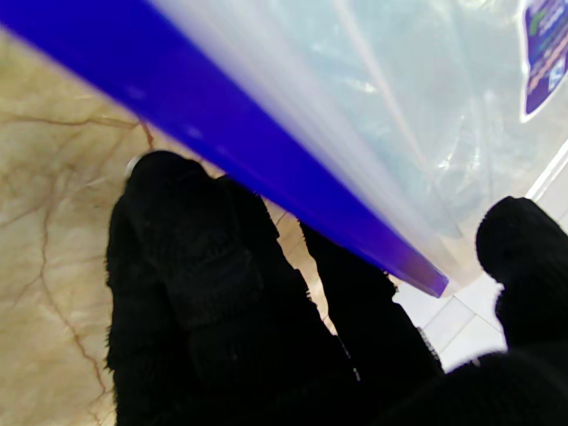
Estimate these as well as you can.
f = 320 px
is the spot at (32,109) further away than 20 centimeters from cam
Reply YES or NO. NO
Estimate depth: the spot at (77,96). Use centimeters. 9.9
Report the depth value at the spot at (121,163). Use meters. 0.115
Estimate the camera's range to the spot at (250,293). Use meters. 0.069
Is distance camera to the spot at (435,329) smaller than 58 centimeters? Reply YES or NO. YES
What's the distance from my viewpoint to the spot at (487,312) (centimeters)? 30.0
